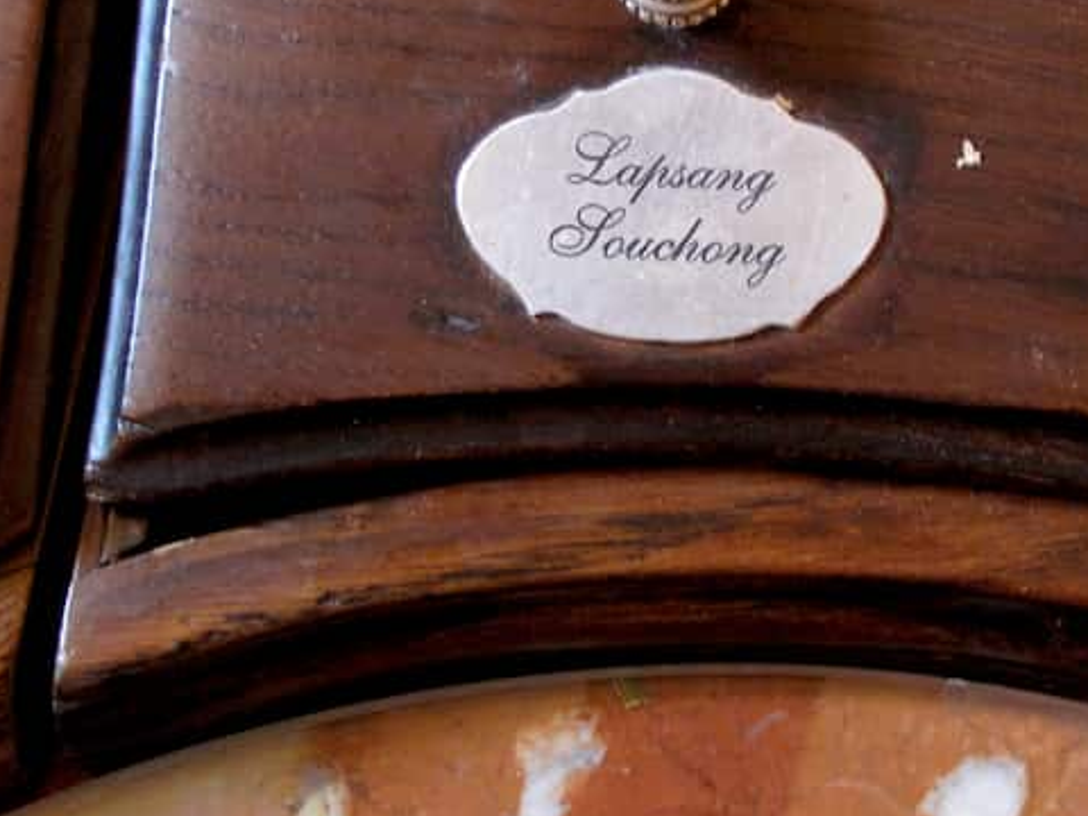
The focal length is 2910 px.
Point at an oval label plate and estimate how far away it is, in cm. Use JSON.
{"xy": [672, 211], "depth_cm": 35.5}
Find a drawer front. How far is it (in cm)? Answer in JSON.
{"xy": [862, 7], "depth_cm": 36.3}
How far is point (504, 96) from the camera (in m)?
0.361
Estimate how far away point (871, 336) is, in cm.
35.0
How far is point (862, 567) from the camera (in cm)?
35.1
